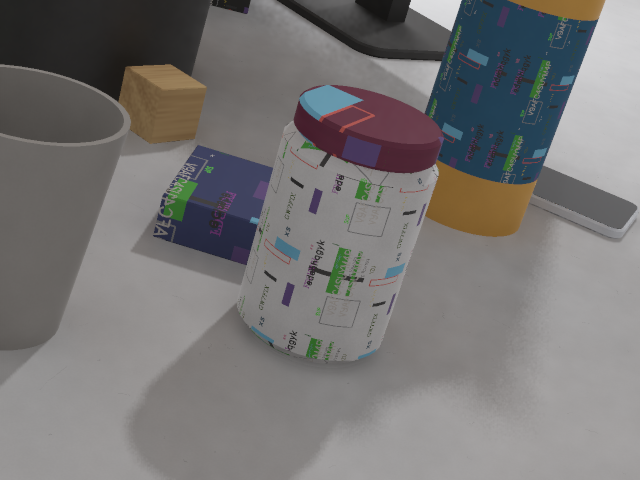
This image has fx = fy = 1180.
The distance between the camera and the jar located at (339,223) comes out to 54.7 centimeters.
The distance between the camera and the cube located at (162,102) comes out to 76.7 centimeters.
The distance between the camera and the spot at pixel (247,282) comes out to 59.1 centimeters.
